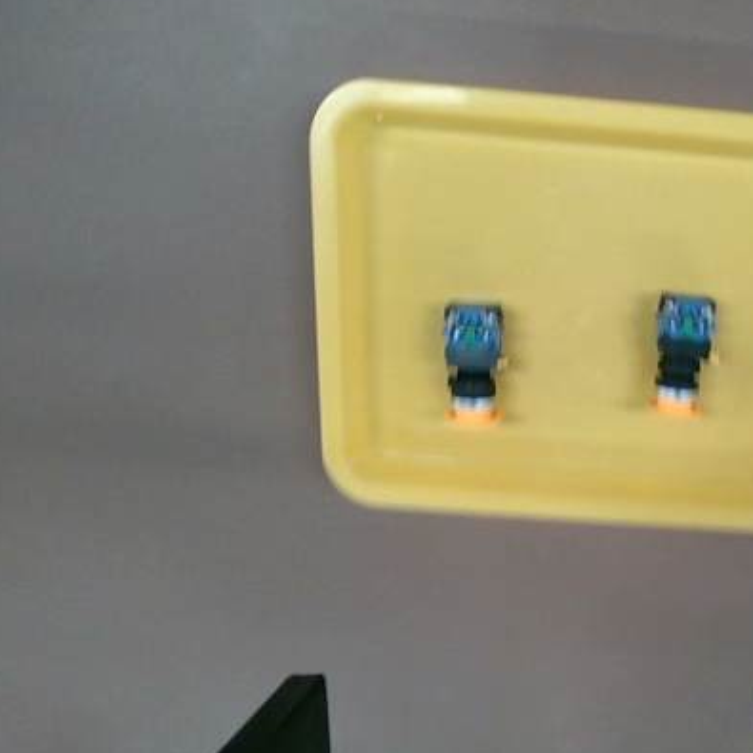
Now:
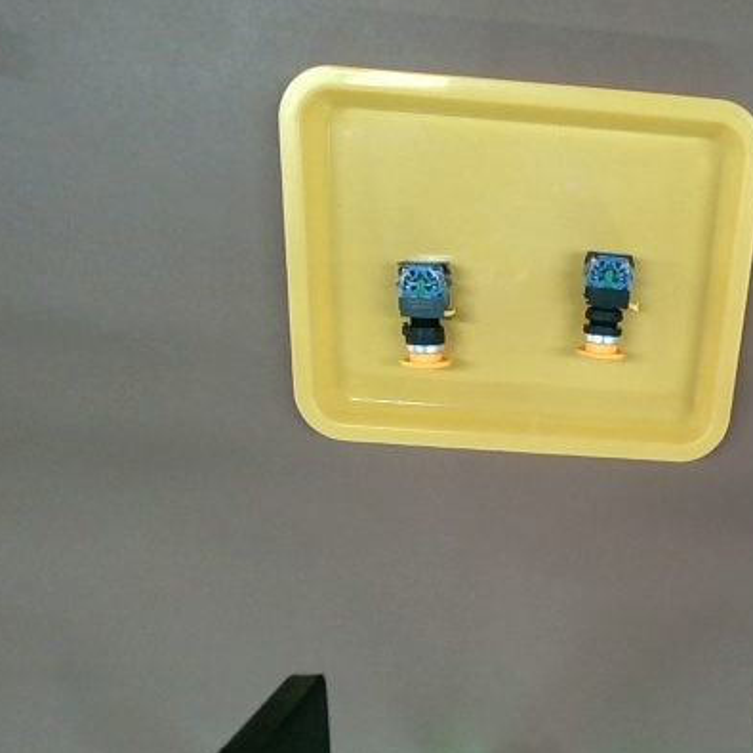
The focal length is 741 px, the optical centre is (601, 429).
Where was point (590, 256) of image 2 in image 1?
[665, 299]
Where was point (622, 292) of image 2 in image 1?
[702, 341]
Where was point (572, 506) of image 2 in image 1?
[633, 574]
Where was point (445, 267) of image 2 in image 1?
[498, 311]
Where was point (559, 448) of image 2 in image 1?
[624, 515]
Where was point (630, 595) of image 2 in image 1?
[693, 670]
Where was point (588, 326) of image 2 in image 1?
[660, 379]
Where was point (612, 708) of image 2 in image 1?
out of view
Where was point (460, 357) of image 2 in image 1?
[512, 410]
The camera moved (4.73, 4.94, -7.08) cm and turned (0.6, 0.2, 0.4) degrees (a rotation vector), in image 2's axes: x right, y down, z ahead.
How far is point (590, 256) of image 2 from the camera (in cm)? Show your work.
In image 1: (665, 299)
Lens distortion: small
Corrected for the turn = (665, 299) rotated by (-0.6, -0.2, -0.4) degrees = (661, 307)
Disparity in x = 661 - 590 = 71 px
Pixels from centre = 661 - 601 = 60 px
Depth = (focal length · move right - pixels from centre · move ahead) / disparity = (741 · 4.73 - 60 · (-7.08)) / 71 = (3504.93 - (-424.8)) / 71 = 3929.73 / 71 = 55.3 cm
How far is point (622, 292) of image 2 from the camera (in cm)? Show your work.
In image 1: (702, 341)
Lens distortion: small
Corrected for the turn = (702, 341) rotated by (-0.6, -0.2, -0.4) degrees = (699, 348)
Disparity in x = 699 - 622 = 77 px
Pixels from centre = 699 - 601 = 98 px
Depth = (focal length · move right - pixels from centre · move ahead) / disparity = (741 · 4.73 - 98 · (-7.08)) / 77 = (3504.93 - (-693.84)) / 77 = 4198.77 / 77 = 54.5 cm
